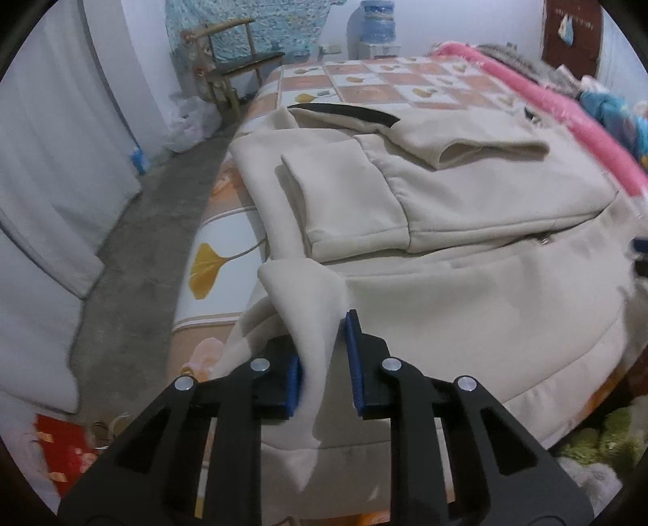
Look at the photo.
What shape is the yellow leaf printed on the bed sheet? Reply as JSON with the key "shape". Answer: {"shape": "fan"}
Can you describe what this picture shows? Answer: A cream garment lies partly folded on a bed with a patterned sheet, with black gripper jaws in front of it and a wooden chair and a water bottle in the background.
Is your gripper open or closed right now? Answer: The gripper is open.
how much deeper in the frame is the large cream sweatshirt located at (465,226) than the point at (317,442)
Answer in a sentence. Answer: Behind the point at (317,442), at a greater camera distance, sits the large cream sweatshirt located at (465,226), by 0.052 meters.
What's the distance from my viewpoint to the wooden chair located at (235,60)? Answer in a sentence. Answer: The photo places the wooden chair located at (235,60) at a depth of 1.161 meters.
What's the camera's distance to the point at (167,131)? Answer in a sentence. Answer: The range from the camera to the point at (167,131) is 1.201 meters.
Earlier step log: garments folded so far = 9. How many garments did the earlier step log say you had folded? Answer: 9 garments
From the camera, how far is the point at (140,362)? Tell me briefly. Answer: The depth of the point at (140,362) is 0.593 meters.
